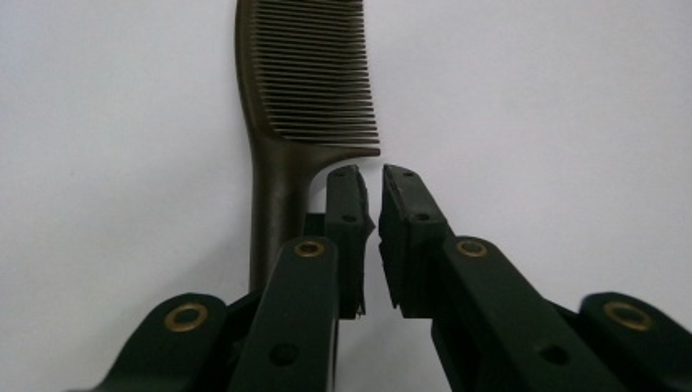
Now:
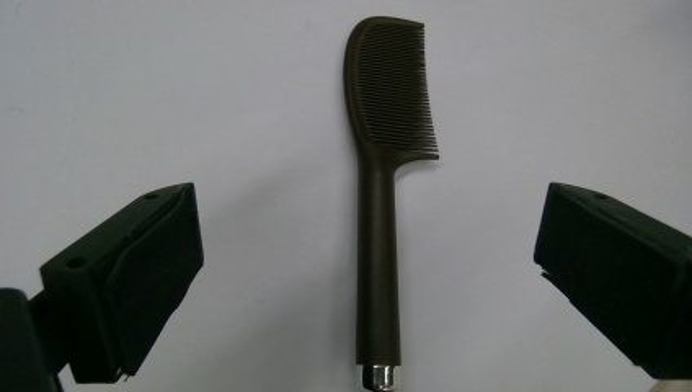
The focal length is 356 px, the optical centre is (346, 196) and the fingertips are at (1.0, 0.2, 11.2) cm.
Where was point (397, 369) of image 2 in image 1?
out of view
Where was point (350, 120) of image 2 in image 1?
[244, 111]
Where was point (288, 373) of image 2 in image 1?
out of view
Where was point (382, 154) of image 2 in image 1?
[289, 157]
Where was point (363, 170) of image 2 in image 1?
[259, 184]
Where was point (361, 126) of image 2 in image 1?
[260, 119]
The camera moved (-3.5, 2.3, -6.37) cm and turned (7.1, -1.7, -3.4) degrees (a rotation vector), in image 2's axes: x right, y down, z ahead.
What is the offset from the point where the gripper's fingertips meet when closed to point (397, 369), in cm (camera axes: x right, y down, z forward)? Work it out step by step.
In image 1: out of view, so can't triangulate
Depth by eye ~ 14.5 cm
Right of the camera = (x - centre x) * depth / focal length = (397 - 346) * 14.5 / 356 = 2.1 cm
Down from the camera = (y - centre y) * depth / focal length = (369 - 196) * 14.5 / 356 = 7.0 cm
From the fingertips = (right, down, depth) - fingertips = (2.1, 7.0, 14.5) - (1.0, 0.2, 11.2) = (1.1, 6.8, 3.3) cm
Would closing now pinch that exact spot? no
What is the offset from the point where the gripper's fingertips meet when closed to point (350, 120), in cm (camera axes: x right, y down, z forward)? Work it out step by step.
In image 1: (244, 111)
Lens distortion: small
Without the rotation = (244, 111) rotated by (-7.1, 1.7, 3.4) degrees = (261, 152)
Disparity in x = 261 - 350 = -89 px
Pixels from centre = 261 - 346 = -85 px
Depth = (focal length * move right - pixels from centre * move ahead) / disparity = (356 * (-3.5) - (-85) * (-6.37)) / (-89) = (-1246 - 541.45) / (-89) = -1787.45 / (-89) = 20.1 cm
Right of the camera = (x - centre x) * depth / focal length = (350 - 346) * 20.1 / 356 = 0.2 cm
Down from the camera = (y - centre y) * depth / focal length = (120 - 196) * 20.1 / 356 = -4.3 cm
From the fingertips = (right, down, depth) - fingertips = (0.2, -4.3, 20.1) - (1.0, 0.2, 11.2) = (-0.8, -4.5, 8.9) cm
Would closing now pinch that exact spot? no
